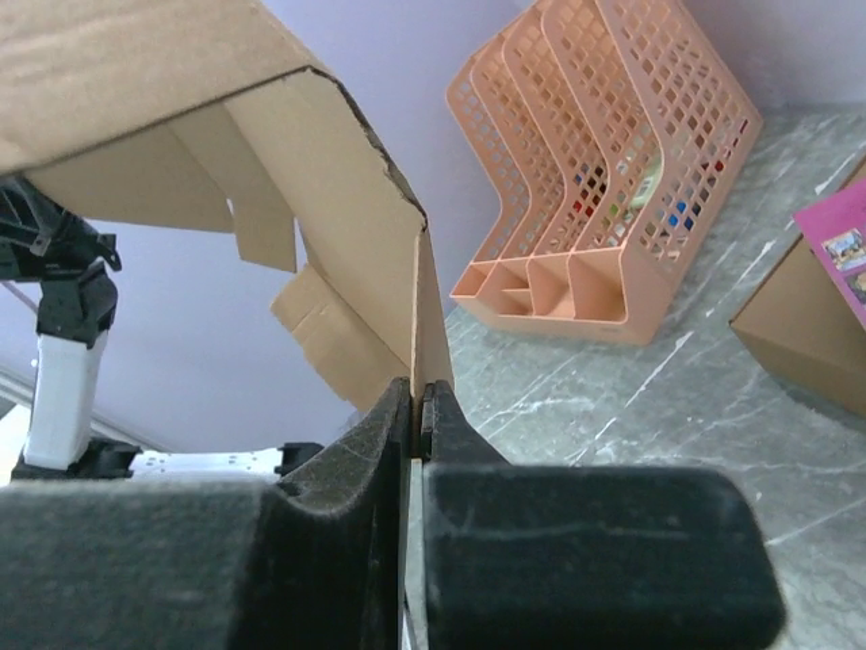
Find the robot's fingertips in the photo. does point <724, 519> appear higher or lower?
lower
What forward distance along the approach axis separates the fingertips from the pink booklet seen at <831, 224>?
approximately 18.9cm
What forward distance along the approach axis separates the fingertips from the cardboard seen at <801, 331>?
approximately 14.5cm
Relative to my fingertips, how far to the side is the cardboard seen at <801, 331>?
right 25.1cm
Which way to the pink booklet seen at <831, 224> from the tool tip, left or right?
right
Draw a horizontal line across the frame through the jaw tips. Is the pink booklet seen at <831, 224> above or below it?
above
